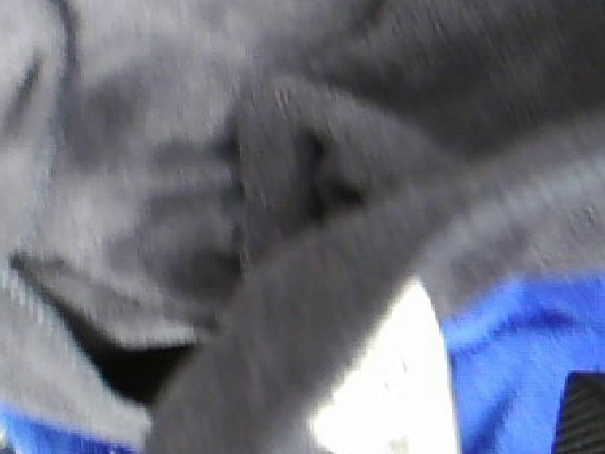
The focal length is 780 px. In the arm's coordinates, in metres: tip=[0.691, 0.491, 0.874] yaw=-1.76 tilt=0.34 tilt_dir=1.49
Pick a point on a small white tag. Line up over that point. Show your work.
Small white tag: pixel (386, 422)
Where the gripper would land: (246, 431)
Gap right in the image ≈ 0.020 m
Gap up in the image ≈ 0.007 m
Image right, in the arm's axes = (cos(yaw), sin(yaw)) = (cos(-1.76), sin(-1.76)) = (-0.188, -0.982)
Image up, in the arm's axes = (-sin(yaw), cos(yaw)) = (0.982, -0.188)
Move = gap right × image right + gap up × image up = 0.020 × (-0.188, -0.982) + 0.007 × (0.982, -0.188) = (0.003, -0.021) m
New position = tip + move = (0.691, 0.491) + (0.003, -0.021) = (0.694, 0.470) m
Distance to move = √(0.003² + (-0.021)²) = 0.021 m
Lined up already (within 0.02 m)? 0.021 ≥ 0.02, so no
